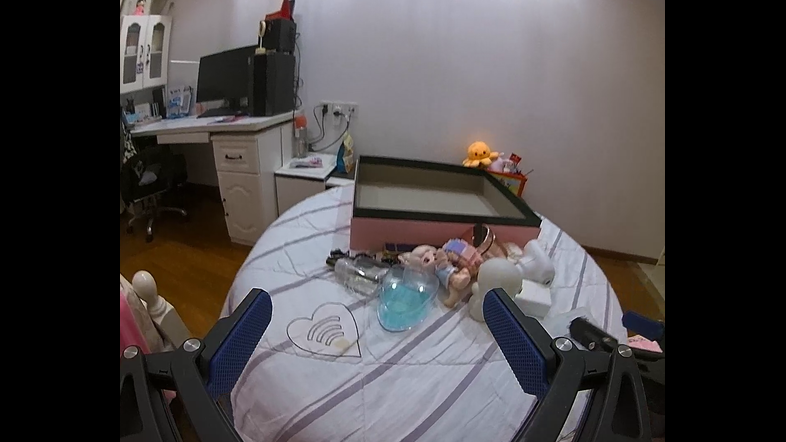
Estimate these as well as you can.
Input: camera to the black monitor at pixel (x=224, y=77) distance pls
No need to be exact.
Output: 120 cm
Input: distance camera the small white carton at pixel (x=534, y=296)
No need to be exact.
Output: 25 cm
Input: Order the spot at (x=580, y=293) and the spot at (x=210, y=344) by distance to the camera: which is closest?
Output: the spot at (x=210, y=344)
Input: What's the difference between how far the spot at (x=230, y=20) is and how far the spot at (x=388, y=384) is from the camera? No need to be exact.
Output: 95 cm
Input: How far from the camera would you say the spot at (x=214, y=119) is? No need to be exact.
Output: 113 cm
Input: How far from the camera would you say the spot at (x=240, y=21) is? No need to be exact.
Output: 114 cm
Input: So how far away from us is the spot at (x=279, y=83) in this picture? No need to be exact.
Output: 117 cm
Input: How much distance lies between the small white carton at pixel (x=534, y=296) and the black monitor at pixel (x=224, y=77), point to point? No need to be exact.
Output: 187 cm
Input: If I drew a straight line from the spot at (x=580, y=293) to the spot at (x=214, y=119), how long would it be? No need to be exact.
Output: 169 cm
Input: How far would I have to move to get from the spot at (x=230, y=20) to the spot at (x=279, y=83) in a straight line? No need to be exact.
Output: 88 cm
